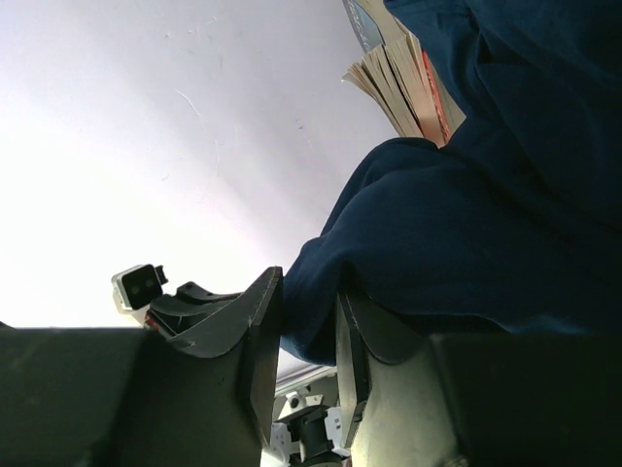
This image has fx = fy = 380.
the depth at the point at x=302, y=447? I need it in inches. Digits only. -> 23.4
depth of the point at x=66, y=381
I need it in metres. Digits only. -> 0.032
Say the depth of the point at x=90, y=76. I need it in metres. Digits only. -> 0.540
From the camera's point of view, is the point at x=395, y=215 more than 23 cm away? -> no
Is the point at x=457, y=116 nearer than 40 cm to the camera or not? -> yes
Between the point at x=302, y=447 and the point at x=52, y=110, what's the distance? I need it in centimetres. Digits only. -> 63.9
